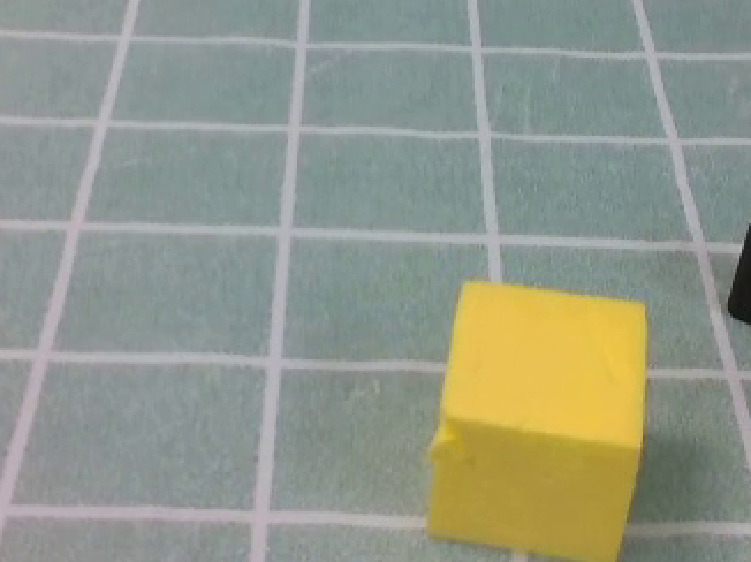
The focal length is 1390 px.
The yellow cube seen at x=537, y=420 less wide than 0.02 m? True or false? False.
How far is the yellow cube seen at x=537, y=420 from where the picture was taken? 23.8 cm.
